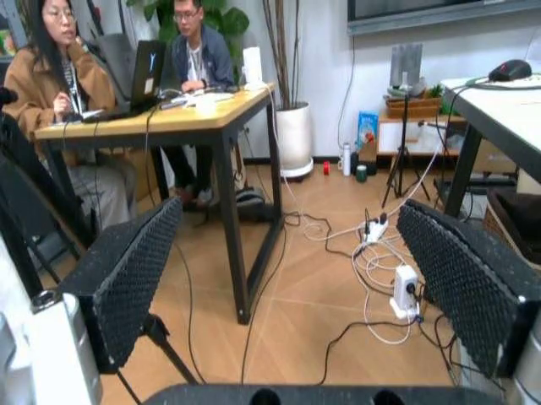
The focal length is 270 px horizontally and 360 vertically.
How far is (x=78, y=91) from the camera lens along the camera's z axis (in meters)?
1.441

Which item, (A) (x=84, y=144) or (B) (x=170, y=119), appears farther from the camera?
(A) (x=84, y=144)

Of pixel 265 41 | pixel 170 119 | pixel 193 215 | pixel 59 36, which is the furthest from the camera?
pixel 265 41

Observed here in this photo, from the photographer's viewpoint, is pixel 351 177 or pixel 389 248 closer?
pixel 389 248

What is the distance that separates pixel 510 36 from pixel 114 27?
347.4 centimetres

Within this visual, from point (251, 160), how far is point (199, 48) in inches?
46.86

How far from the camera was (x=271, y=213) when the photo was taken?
1884 mm

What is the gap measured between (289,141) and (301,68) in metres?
0.615

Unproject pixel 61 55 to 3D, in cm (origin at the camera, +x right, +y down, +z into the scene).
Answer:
(-108.9, -58.1, 141.2)

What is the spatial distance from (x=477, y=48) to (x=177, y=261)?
2568 mm

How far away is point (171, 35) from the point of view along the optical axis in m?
2.203

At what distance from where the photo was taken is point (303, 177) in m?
2.554

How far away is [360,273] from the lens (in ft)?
4.774

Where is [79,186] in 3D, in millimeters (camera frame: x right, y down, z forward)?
(-1009, -69, 1439)

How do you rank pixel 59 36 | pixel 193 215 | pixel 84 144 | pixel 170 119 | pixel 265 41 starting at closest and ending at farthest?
pixel 170 119
pixel 84 144
pixel 59 36
pixel 193 215
pixel 265 41

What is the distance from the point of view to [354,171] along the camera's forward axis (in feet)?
8.085

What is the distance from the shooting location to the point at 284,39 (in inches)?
91.48

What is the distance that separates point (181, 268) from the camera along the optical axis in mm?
1676

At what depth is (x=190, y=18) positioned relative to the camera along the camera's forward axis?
1790 mm

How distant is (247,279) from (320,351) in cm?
46.4

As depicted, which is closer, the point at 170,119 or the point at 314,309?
the point at 170,119

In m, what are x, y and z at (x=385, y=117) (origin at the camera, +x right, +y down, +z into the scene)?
(0.954, -0.532, 2.253)

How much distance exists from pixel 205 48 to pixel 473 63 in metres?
2.117
